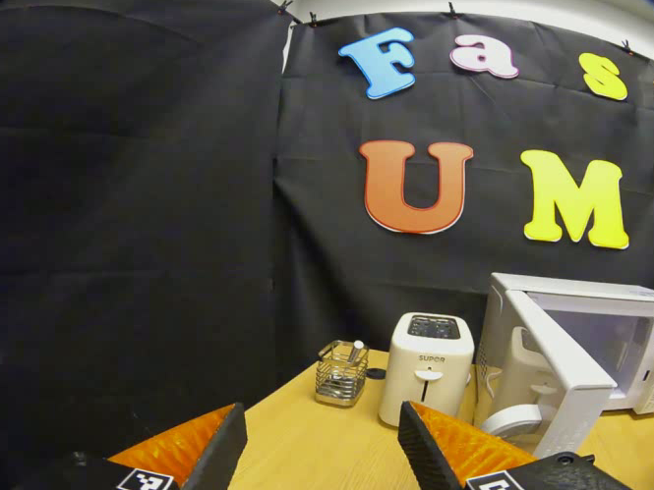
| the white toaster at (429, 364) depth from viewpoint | 14.9 in |
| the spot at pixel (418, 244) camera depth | 32.7 in |
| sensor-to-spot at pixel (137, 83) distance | 23.3 in |
